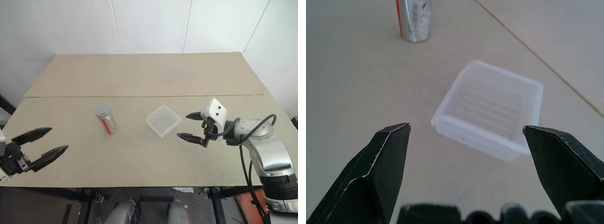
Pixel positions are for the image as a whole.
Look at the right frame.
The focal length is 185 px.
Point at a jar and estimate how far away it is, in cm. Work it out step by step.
Pixel: (413, 19)
Endpoints: (399, 20), (430, 20)
Size in pixels = 430 - 399 = 31 px
Actual size: about 5.2 cm
Depth = focal length * actual size / size in pixels = 185 * 5.2 / 31 = 31.0 cm
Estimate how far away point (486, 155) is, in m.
0.21
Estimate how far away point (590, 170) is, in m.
0.06
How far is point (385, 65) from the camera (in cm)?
28.0
